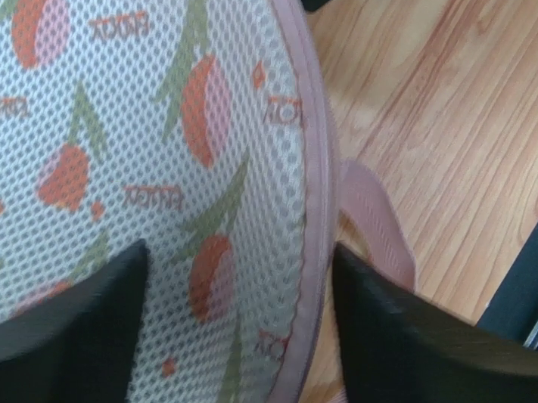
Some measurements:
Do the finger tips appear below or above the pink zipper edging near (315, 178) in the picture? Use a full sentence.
In the picture, the finger tips are below the pink zipper edging near (315, 178).

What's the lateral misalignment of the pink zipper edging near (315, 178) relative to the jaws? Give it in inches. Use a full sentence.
The side-to-side move that centers the gripper on the pink zipper edging near (315, 178) is 0.7 inches to the right.

